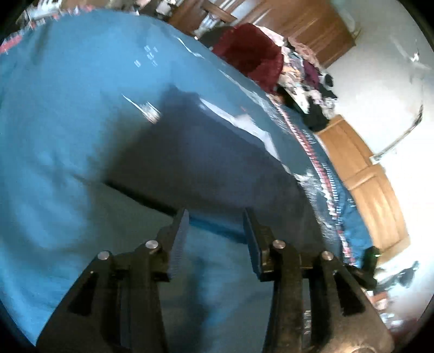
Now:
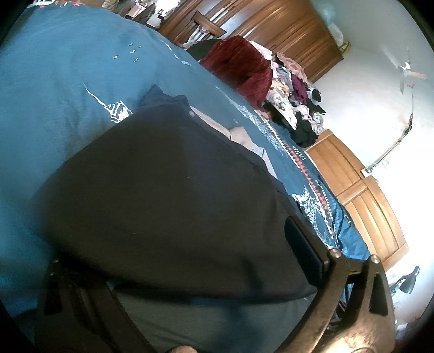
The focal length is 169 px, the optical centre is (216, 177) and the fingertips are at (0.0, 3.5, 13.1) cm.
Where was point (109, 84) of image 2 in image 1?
[135, 88]
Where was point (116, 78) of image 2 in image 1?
[139, 80]
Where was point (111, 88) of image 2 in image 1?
[138, 91]
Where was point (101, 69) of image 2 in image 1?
[124, 74]
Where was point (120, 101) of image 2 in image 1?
[147, 102]
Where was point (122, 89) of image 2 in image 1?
[146, 90]
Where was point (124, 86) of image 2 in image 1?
[147, 88]
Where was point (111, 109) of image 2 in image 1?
[142, 108]
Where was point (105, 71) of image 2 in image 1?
[128, 75]
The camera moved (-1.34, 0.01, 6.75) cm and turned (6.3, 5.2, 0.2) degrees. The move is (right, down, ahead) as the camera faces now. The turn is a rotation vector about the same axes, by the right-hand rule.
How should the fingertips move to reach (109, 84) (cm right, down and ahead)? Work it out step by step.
Same point in image 1: (135, 88)
Lens distortion: too large to triangulate
Estimated depth ≈ 16.6 cm
Right of the camera ≈ -14.3 cm
Down from the camera ≈ -12.4 cm
From the fingertips = (right, down, depth) − fingertips = (-14.3, -12.4, 16.6) − (0.0, 3.5, 13.1) = (-14.3, -15.9, 3.5) cm
If I closed now, would that point be between the fingertips? no
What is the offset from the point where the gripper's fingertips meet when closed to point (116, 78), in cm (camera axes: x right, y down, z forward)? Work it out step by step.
Same point in image 1: (139, 80)
Lens distortion: too large to triangulate
Estimated depth ≈ 18.5 cm
Right of the camera ≈ -14.7 cm
Down from the camera ≈ -14.6 cm
From the fingertips = (right, down, depth) − fingertips = (-14.7, -14.6, 18.5) − (0.0, 3.5, 13.1) = (-14.7, -18.1, 5.4) cm
If I closed now, would that point be between the fingertips? no
